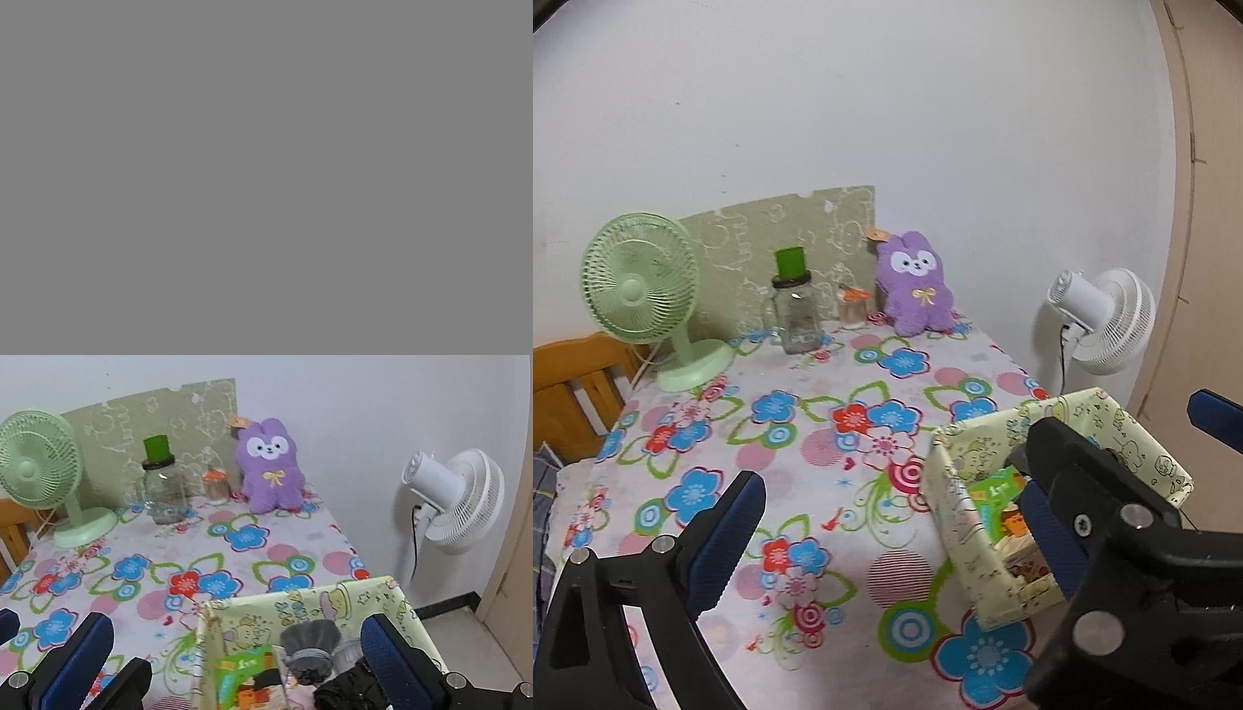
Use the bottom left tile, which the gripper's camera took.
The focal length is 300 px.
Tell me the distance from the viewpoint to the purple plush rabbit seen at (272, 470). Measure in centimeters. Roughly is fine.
62
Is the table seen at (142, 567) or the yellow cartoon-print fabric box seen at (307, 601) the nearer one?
yellow cartoon-print fabric box
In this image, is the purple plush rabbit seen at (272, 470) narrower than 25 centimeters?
yes
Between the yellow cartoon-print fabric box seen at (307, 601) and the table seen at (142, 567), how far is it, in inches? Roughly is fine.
13
